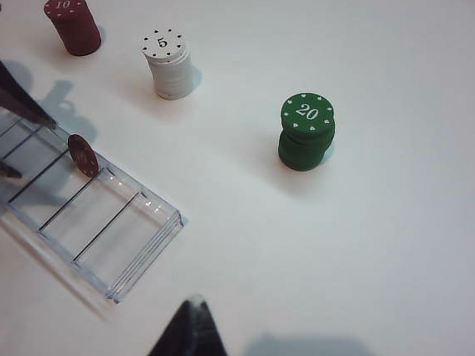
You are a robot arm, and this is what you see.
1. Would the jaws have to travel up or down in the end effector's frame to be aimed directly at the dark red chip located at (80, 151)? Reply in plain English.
Go down.
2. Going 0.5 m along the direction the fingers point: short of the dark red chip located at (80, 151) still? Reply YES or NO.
NO.
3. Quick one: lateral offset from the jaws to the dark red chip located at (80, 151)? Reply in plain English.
Roughly 0.118 m left.
